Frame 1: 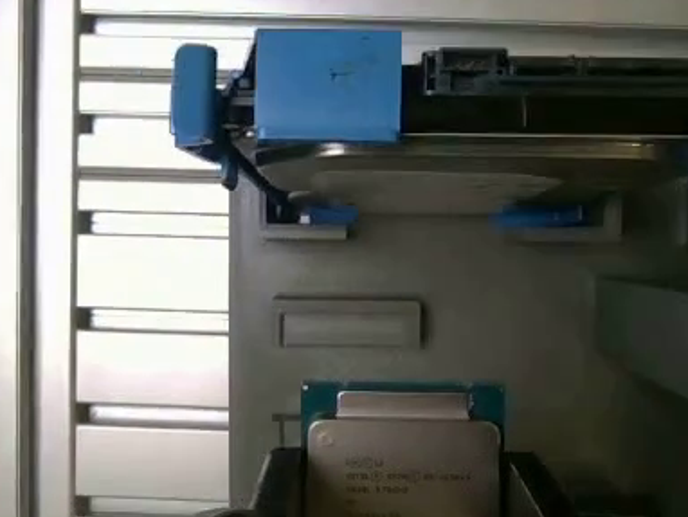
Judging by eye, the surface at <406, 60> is 28.3 cm from the camera.
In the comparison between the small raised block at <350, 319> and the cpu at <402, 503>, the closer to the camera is the cpu.
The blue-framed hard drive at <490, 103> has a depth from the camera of 12.9 cm.
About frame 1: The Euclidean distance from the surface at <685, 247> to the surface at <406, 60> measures 13.1 cm.
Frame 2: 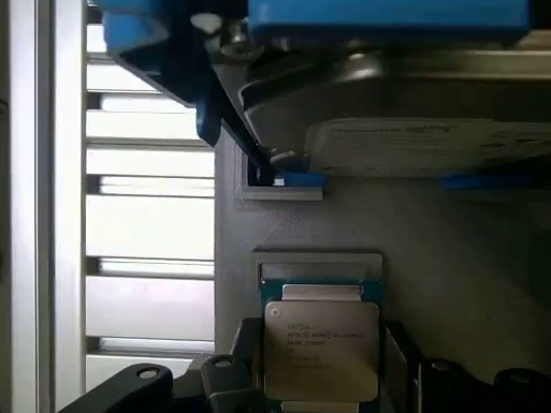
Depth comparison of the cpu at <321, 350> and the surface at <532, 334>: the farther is the surface at <532, 334>.
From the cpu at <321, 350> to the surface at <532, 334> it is 11.0 cm.
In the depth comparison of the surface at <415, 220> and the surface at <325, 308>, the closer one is the surface at <325, 308>.
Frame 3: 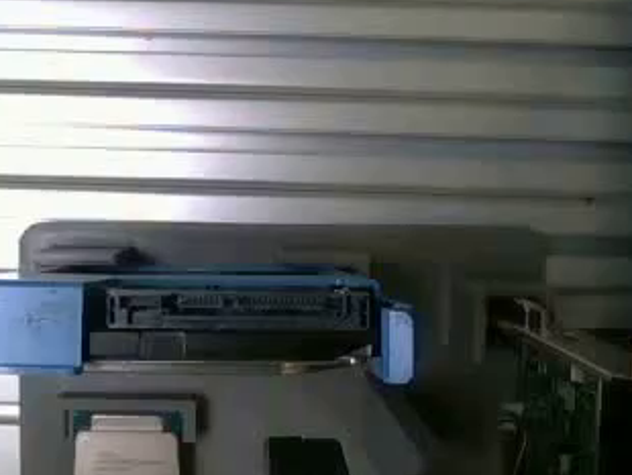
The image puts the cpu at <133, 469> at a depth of 31.5 cm.
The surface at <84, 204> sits 33.0 cm from the camera.
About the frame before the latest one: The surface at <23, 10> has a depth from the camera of 20.1 cm.
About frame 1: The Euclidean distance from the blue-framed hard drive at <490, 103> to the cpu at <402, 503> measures 8.1 cm.
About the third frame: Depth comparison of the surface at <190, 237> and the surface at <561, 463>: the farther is the surface at <190, 237>.
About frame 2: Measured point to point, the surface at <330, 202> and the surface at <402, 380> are 9.1 cm apart.
